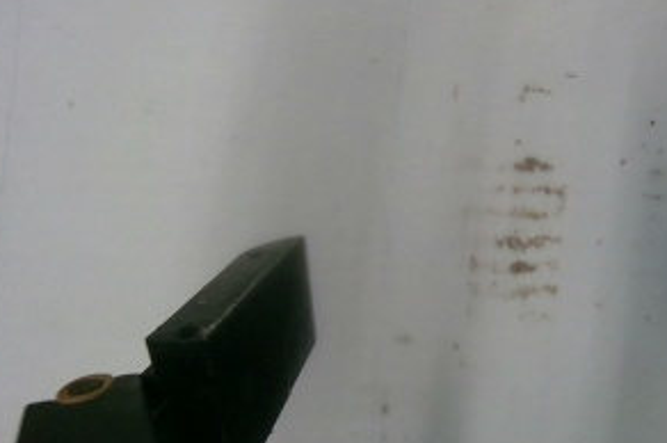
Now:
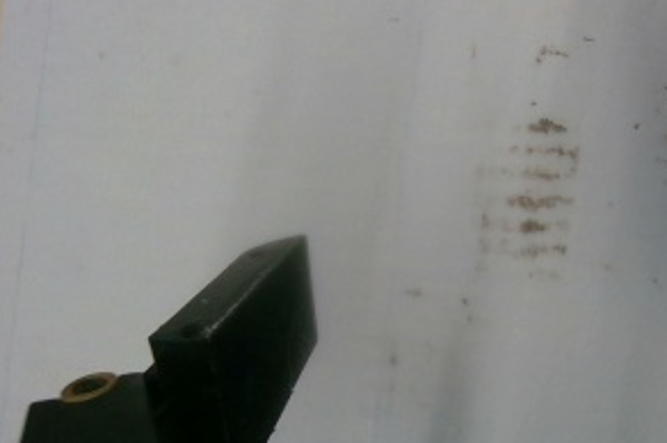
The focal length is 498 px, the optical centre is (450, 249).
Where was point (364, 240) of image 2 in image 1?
[350, 287]
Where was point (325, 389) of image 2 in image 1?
[315, 442]
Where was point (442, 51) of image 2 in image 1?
[423, 91]
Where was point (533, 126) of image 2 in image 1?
[518, 165]
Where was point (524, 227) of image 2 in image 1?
[513, 268]
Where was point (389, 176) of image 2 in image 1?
[374, 221]
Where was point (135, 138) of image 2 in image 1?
[110, 188]
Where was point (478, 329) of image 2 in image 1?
[470, 374]
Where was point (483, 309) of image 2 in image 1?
[474, 353]
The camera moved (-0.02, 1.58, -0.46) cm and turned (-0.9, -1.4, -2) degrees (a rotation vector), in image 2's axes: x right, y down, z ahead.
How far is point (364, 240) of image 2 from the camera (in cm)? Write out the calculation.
Same point in image 1: (350, 287)
Lens distortion: small
Without the rotation = (350, 287) rotated by (0.9, 1.4, 2) degrees = (362, 276)
Parallax in y = 276 - 240 = 36 px
Pixels from centre = 276 - 249 = 27 px
Depth = (focal length × move down - pixels from centre × move ahead) / parallax = (498 × 1.58 - 27 × (-0.46)) / 36 = (786.84 - (-12.42)) / 36 = 799.26 / 36 = 22.2 cm
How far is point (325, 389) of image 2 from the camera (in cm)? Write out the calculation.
Same point in image 1: (315, 442)
Lens distortion: small
Without the rotation = (315, 442) rotated by (0.9, 1.4, 2) degrees = (322, 427)
Parallax in y = 427 - 389 = 38 px
Pixels from centre = 427 - 249 = 178 px
Depth = (focal length × move down - pixels from centre × move ahead) / parallax = (498 × 1.58 - 178 × (-0.46)) / 38 = (786.84 - (-81.88)) / 38 = 868.72 / 38 = 22.9 cm
